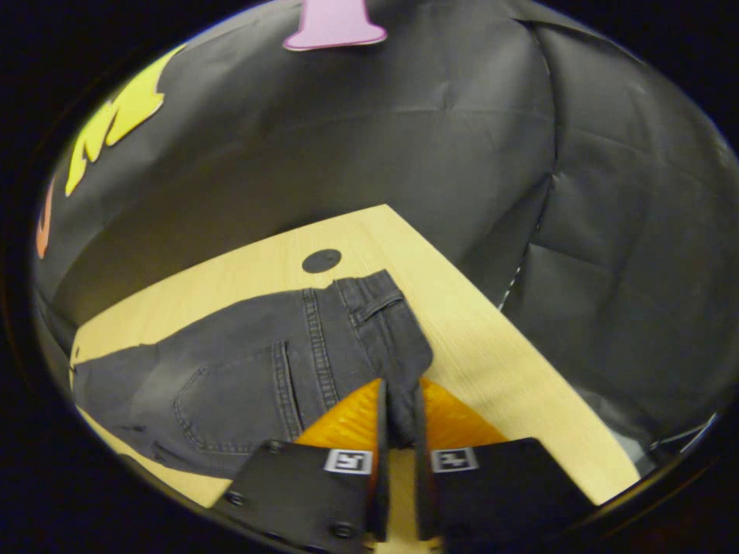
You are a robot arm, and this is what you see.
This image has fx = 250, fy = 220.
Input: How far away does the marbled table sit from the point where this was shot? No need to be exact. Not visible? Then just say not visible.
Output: not visible
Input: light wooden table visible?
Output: Yes.
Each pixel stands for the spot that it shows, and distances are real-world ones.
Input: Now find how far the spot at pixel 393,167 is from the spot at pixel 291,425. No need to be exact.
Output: 421 mm.
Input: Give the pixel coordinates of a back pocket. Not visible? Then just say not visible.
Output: 227,400
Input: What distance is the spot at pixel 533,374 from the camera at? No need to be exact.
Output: 135 mm.
